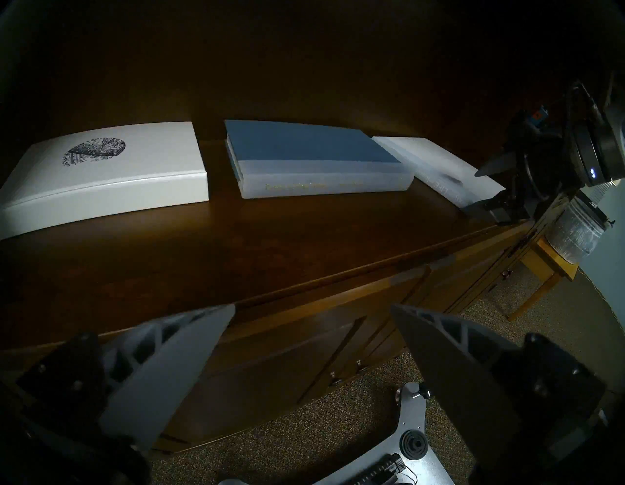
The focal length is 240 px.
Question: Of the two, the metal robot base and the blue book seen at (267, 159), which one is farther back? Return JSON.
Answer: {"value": "metal robot base"}

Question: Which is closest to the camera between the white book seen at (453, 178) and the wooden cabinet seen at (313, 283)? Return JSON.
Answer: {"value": "wooden cabinet"}

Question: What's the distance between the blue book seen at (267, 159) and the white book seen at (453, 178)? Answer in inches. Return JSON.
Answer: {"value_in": 12.8}

